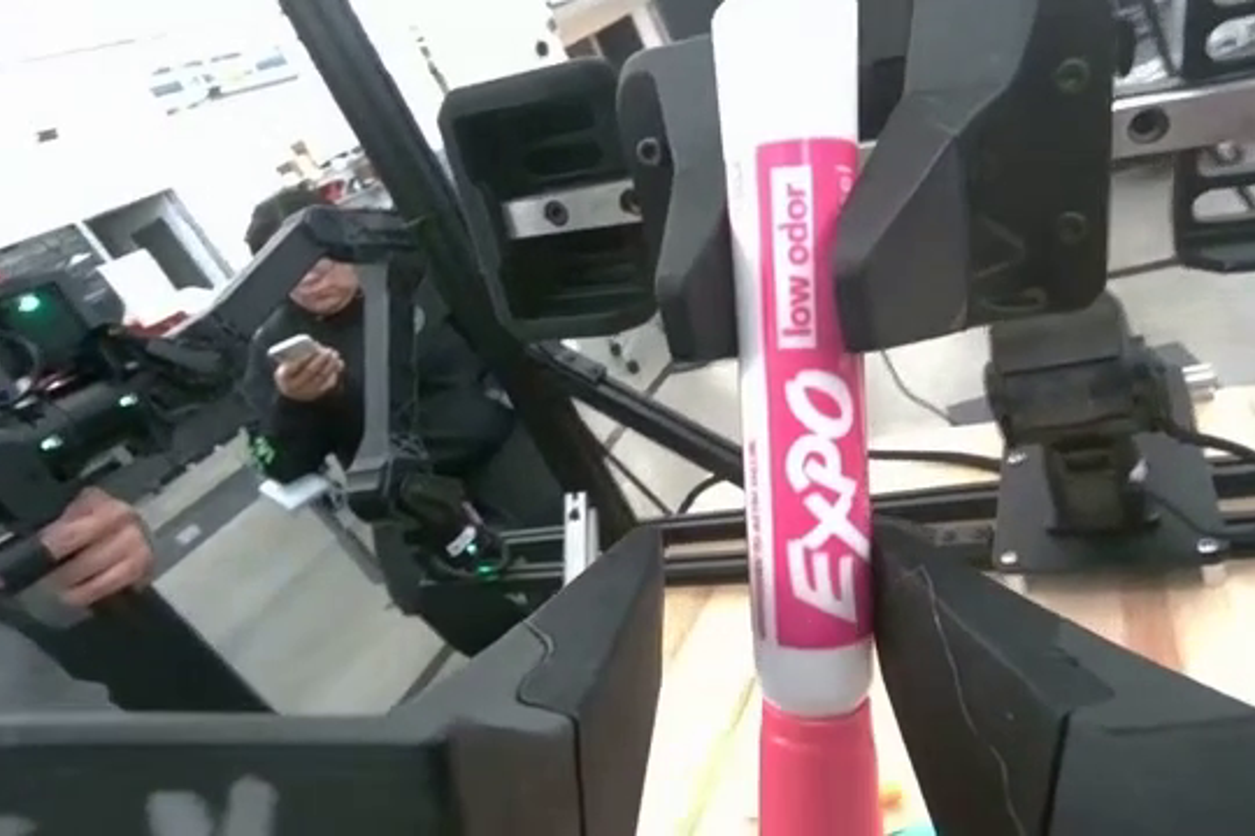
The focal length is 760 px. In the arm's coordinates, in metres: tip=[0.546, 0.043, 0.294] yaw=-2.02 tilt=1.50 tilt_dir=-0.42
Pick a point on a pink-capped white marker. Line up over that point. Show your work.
Pink-capped white marker: at (805, 467)
Spot straight below the gripper: (763, 549)
Error right in the picture ≈ 0.011 m
Error up in the picture ≈ -0.008 m (measured parallel to the ground, though from here the point appears above the landing spot)
Picture right, in the arm's axes = (cos(yaw), sin(yaw)) = (cos(-2.02), sin(-2.02)) = (-0.434, -0.901)
Picture up, in the arm's axes = (-sin(yaw), cos(yaw)) = (0.901, -0.434)
Move = error right · picture right + error up · picture up = 0.011 · (-0.434, -0.901) + (-0.008) · (0.901, -0.434) = (-0.012, -0.006) m
Target = tip + move = (0.546, 0.043) + (-0.012, -0.006) = (0.534, 0.037) m
Length of the move = √((-0.012)² + (-0.006)²) = 0.013 m
Lined up already (within 0.02 m)? 0.013 < 0.02, so yes
